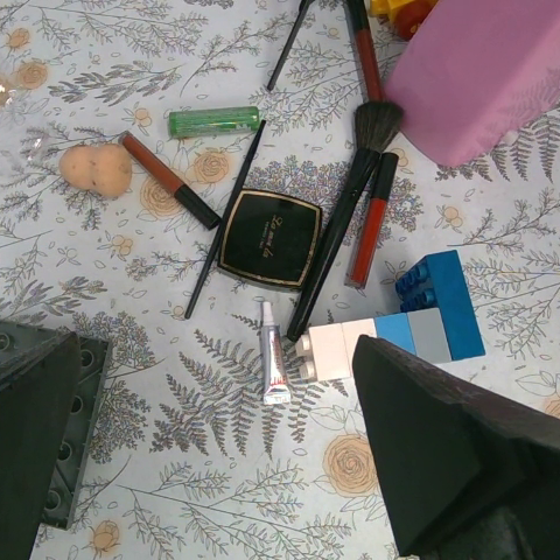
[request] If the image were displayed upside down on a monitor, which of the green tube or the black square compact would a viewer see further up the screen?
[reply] the black square compact
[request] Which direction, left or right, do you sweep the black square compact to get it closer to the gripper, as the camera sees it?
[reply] left
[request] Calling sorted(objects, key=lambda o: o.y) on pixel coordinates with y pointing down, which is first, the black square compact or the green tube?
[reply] the green tube
